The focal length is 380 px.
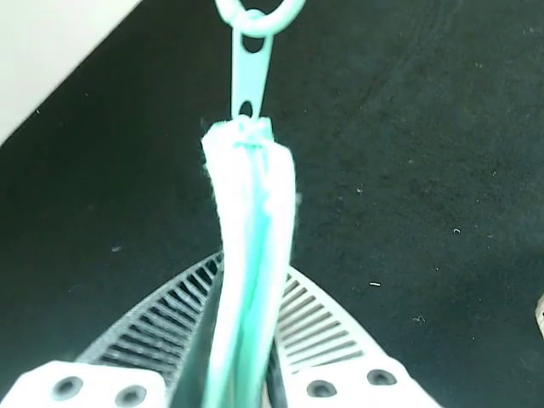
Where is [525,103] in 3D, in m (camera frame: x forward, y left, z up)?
(0.309, -0.204, 0.081)

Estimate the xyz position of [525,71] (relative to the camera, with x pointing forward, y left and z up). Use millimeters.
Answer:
(315, -208, 108)

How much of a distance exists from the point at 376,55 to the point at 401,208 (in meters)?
0.15

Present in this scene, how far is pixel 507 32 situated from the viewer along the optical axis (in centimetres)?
32.7

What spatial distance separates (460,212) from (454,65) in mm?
131

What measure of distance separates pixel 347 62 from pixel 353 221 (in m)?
0.15

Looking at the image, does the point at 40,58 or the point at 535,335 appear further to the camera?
the point at 40,58

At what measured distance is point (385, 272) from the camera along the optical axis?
1.013 feet

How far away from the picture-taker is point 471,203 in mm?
305

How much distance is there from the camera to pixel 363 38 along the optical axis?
1.211ft

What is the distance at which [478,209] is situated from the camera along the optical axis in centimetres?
30.2

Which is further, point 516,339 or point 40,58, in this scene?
point 40,58

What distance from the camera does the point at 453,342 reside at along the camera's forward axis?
28.3 centimetres

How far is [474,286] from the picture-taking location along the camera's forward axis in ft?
0.95

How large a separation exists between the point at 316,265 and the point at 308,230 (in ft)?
0.10

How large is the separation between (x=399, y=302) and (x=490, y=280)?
68mm

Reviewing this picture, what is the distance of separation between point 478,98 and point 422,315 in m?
0.18

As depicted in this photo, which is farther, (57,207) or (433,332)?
(57,207)

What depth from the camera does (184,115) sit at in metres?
0.40

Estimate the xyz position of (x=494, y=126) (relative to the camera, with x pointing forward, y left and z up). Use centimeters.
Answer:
(31.3, -18.1, 6.3)

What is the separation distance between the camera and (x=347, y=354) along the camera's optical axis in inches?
3.44
